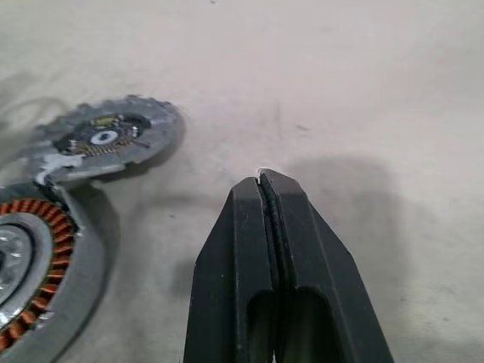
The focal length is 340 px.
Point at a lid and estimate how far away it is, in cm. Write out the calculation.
Position in the image: (102, 138)
Edges: (24, 154), (177, 121)
Apparent span = √((177 - 24)² + (154 - 121)²) = 157 px
Actual span ≈ 8.7 cm
Depth = focal length · actual span / apparent span = 340 · 8.7 / 157 = 18.8 cm
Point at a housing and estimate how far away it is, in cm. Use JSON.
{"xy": [5, 269], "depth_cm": 13.9}
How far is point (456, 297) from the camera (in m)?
0.122
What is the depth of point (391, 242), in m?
0.139
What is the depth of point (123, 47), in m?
0.284
